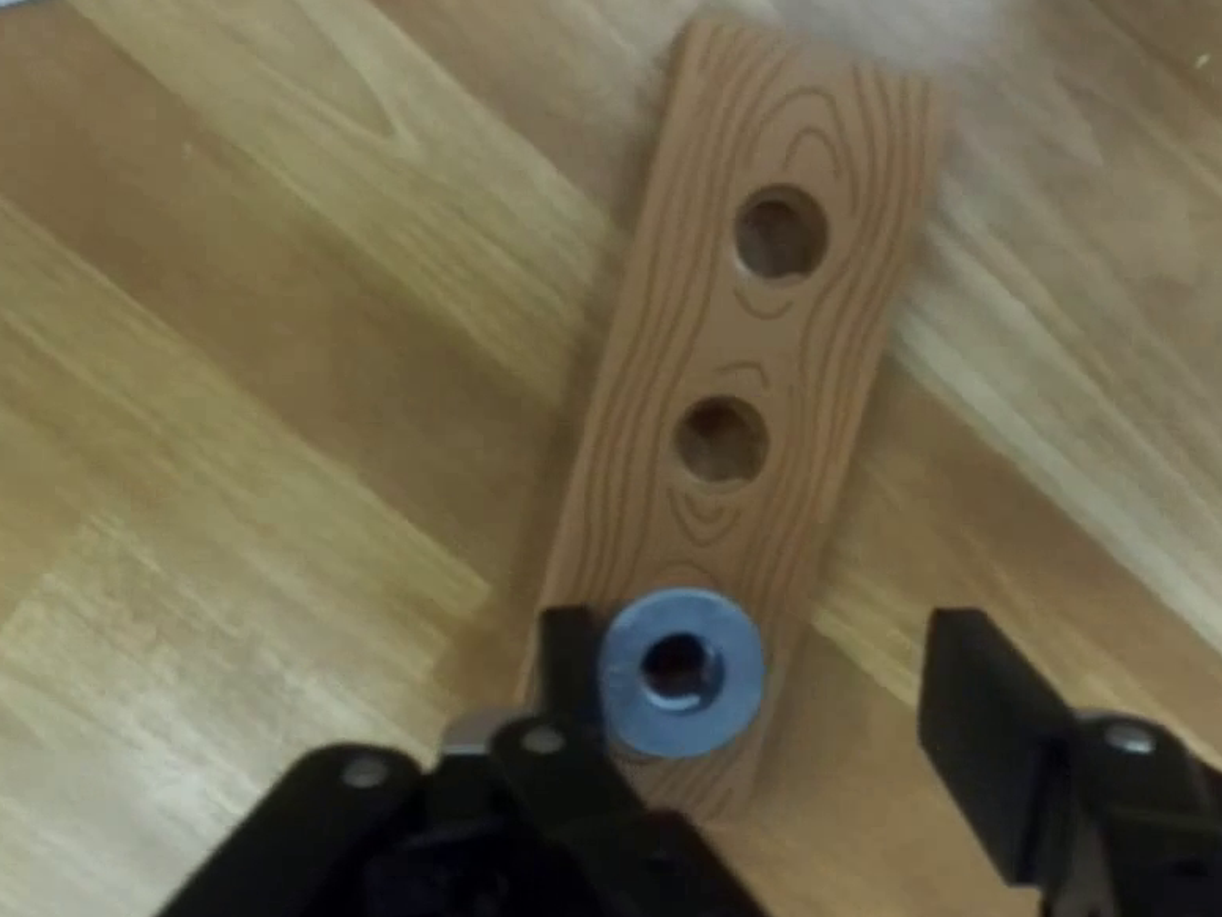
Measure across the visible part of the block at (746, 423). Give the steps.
Actual span ≈ 4.1 cm
Edges: (594, 382), (853, 453)
Apparent span = √((853 − 594)² + (453 − 382)²) = 269 px
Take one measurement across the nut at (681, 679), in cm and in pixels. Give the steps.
Actual span ≈ 2.6 cm
Edges: (681, 588), (681, 758)
Apparent span = 758 − 588 = 170 px
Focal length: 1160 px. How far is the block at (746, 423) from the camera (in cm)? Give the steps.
Depth = focal length × actual span / apparent span = 1160 × 4.1 / 269 = 17.7 cm
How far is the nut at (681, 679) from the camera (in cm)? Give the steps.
Depth = focal length × actual span / apparent span = 1160 × 2.6 / 170 = 17.7 cm
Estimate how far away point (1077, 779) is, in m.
0.12
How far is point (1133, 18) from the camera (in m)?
0.17
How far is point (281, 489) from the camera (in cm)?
17.2
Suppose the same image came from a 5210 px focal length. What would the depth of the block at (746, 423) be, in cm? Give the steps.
Depth = focal length × actual span / apparent span = 5210 × 4.1 / 269 = 79.4 cm
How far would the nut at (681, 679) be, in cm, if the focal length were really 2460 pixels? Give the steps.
Depth = focal length × actual span / apparent span = 2460 × 2.6 / 170 = 37.6 cm
